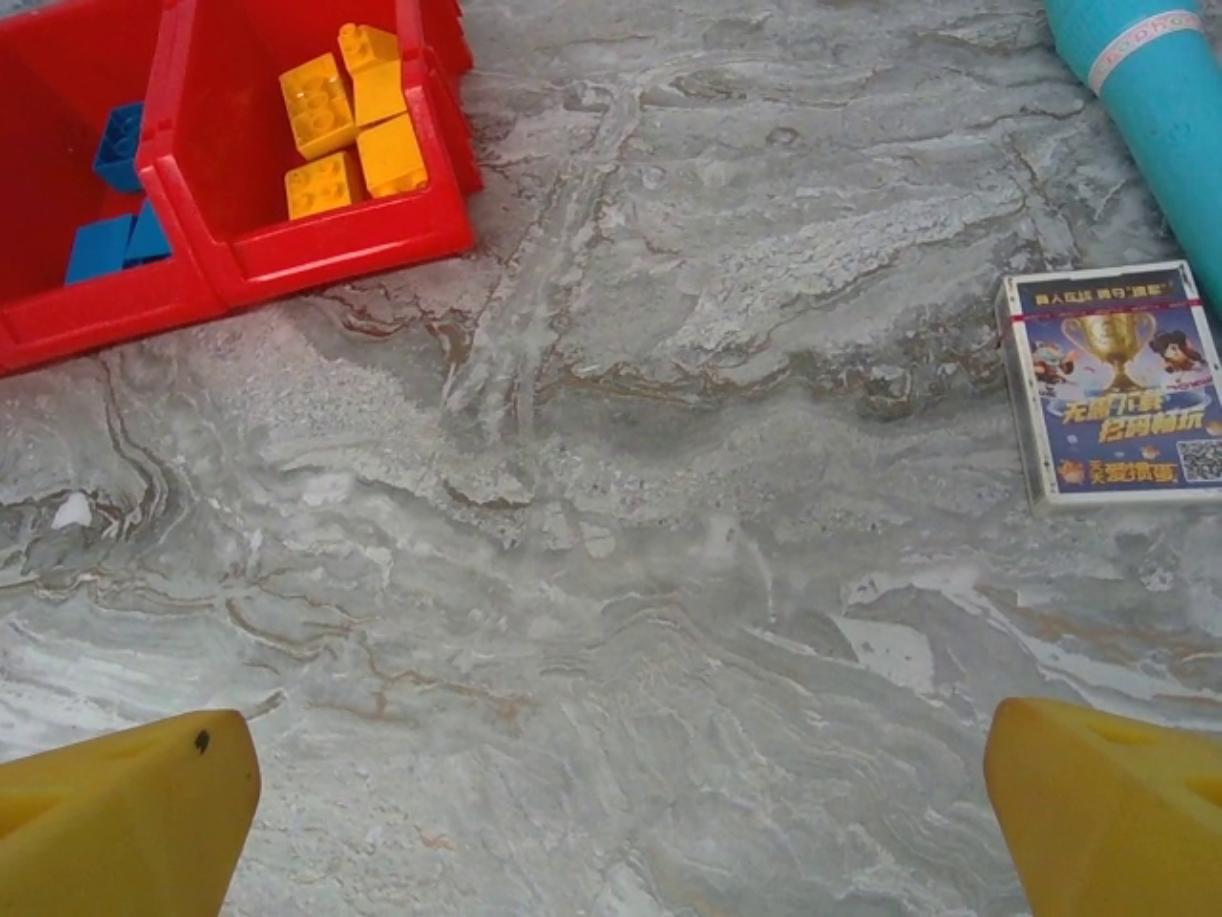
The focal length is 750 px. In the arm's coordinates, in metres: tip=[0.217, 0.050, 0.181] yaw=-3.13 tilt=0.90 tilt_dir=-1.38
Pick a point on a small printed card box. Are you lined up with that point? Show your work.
Small printed card box: pixel (1114, 379)
Where the gripper would land if lowered vertically: (735, 780)
Error right in the image ≈ 0.139 m
Error up in the image ≈ 0.120 m
Image right, in the arm's axes = (cos(yaw), sin(yaw)) = (cos(-3.13), sin(-3.13)) = (-1.000, -0.012)
Image up, in the arm's axes = (-sin(yaw), cos(yaw)) = (0.012, -1.000)
Move = error right * image right + error up * image up = 0.139 * (-1.000, -0.012) + 0.120 * (0.012, -1.000) = (-0.138, -0.122) m
Target = tip + move = (0.217, 0.050) + (-0.138, -0.122) = (0.079, -0.072) m
Length of the move = sqrt((-0.138)^2 + (-0.122)^2) = 0.184 m
Lined up (within 0.02 m)? 0.184 >= 0.02, so no
